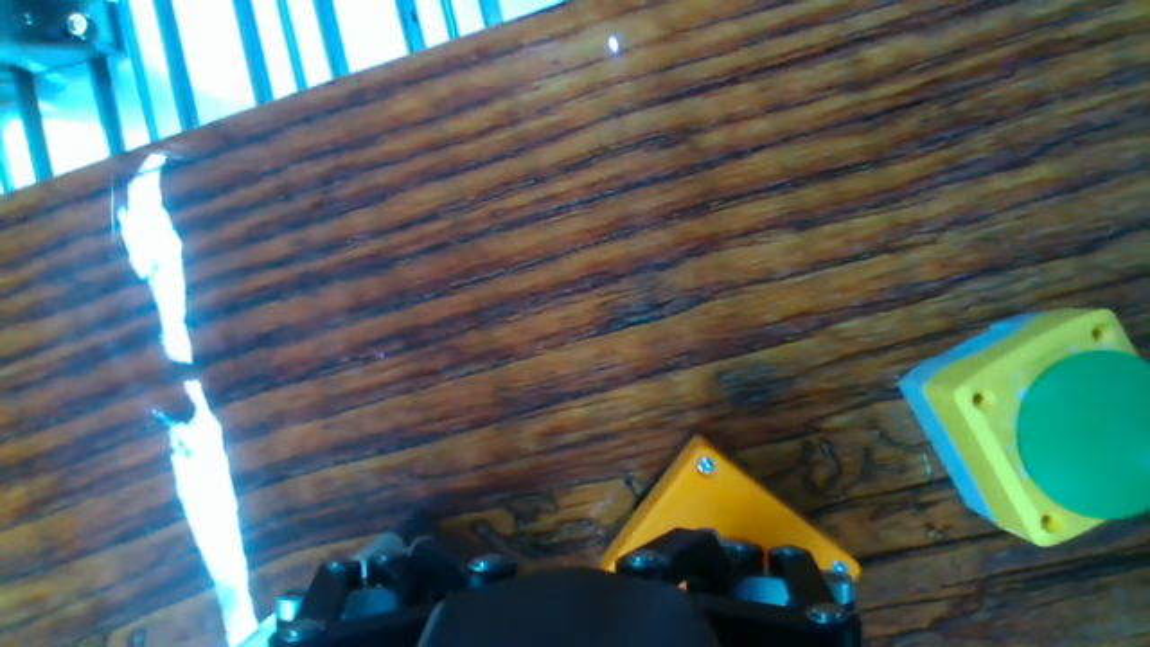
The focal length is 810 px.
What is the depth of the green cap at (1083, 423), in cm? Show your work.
True span: about 5.7 cm
Edges: (1083, 354), (1083, 514)
Span in the image = 514 - 354 = 160 px
Distance = focal length * true span / span in the image = 810 * 5.7 / 160 = 28.9 cm
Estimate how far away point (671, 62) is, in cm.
38.7
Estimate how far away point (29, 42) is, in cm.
38.1
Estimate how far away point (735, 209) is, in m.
0.383
